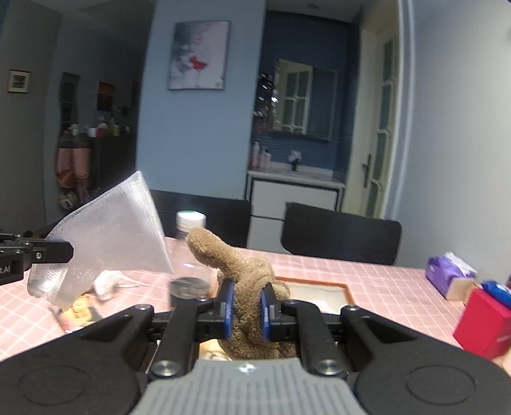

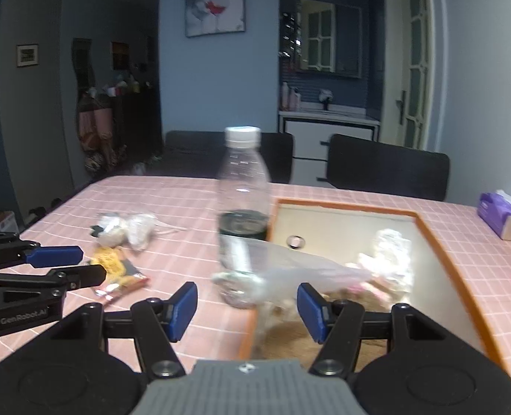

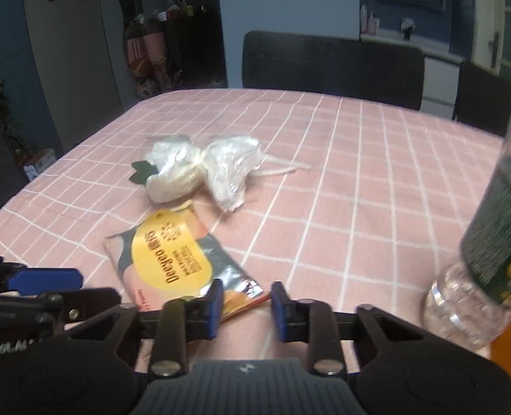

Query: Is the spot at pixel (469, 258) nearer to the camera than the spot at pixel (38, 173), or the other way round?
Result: spot at pixel (469, 258)
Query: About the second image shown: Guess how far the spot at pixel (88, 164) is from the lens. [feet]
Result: 8.3
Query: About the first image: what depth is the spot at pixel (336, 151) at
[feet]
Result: 8.1
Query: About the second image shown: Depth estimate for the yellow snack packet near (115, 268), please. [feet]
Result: 1.2
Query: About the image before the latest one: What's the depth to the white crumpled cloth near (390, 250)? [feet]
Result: 1.0
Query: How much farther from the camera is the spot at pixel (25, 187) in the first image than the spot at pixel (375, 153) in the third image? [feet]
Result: 5.4
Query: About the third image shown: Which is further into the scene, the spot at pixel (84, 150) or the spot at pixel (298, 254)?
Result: spot at pixel (84, 150)
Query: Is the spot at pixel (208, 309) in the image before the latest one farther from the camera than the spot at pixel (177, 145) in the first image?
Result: no
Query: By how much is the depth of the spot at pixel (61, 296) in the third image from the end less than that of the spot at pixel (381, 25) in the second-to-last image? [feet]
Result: 4.6
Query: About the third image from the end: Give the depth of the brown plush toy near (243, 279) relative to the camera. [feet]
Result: 0.5
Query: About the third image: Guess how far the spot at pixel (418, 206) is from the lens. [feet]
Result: 0.8
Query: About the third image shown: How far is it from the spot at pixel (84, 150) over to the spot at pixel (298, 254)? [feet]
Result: 1.3
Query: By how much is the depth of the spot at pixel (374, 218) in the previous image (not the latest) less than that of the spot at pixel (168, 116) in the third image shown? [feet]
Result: 0.3
